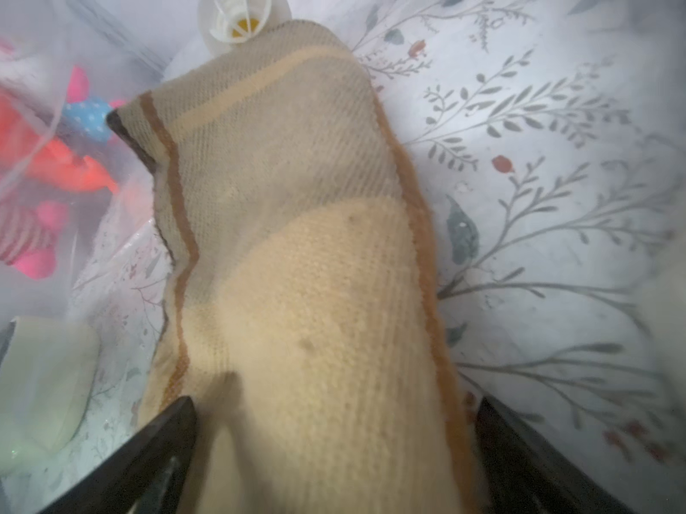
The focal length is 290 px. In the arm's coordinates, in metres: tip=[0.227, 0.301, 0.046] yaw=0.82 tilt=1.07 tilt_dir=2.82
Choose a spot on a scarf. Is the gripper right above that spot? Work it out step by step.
Scarf: pixel (307, 267)
Spot straight below the gripper: (391, 415)
Gap right in the picture ≈ 0.011 m (measured in the arm's xy plane; from this camera angle, the point appears left of the landing spot)
Gap up in the picture ≈ 0.036 m
Picture right, in the arm's axes = (cos(yaw), sin(yaw)) = (cos(0.82), sin(0.82)) = (0.682, 0.731)
Picture up, in the arm's axes = (-sin(yaw), cos(yaw)) = (-0.731, 0.682)
Move = gap right × picture right + gap up × picture up = 0.011 × (0.682, 0.731) + 0.036 × (-0.731, 0.682) = (-0.019, 0.033) m
Target = tip + move = (0.227, 0.301) + (-0.019, 0.033) = (0.208, 0.334) m
Distance to move = √((-0.019)² + 0.033²) = 0.038 m
Lined up (within 0.02 m)? 0.038 ≥ 0.02, so no
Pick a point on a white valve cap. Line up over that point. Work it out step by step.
White valve cap: pixel (240, 18)
Spot straight below the gripper: (391, 415)
Gap right in the picture ≈ -0.054 m
Gap up in the picture ≈ 0.222 m
Picture right, in the arm's axes = (cos(yaw), sin(yaw)) = (cos(0.82), sin(0.82)) = (0.682, 0.731)
Picture up, in the arm's axes = (-sin(yaw), cos(yaw)) = (-0.731, 0.682)
Move = gap right × picture right + gap up × picture up = -0.054 × (0.682, 0.731) + 0.222 × (-0.731, 0.682) = (-0.199, 0.112) m
Target = tip + move = (0.227, 0.301) + (-0.199, 0.112) = (0.028, 0.413) m
Distance to move = √((-0.199)² + 0.112²) = 0.228 m
Lined up to begin with (within 0.02 m)? 0.228 ≥ 0.02, so no
